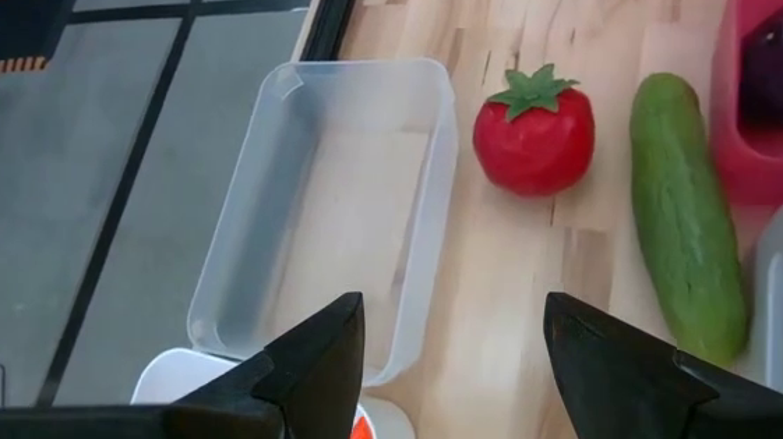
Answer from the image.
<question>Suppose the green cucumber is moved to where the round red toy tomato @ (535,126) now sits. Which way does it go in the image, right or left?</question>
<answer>left</answer>
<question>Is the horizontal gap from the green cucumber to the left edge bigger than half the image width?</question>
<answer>yes</answer>
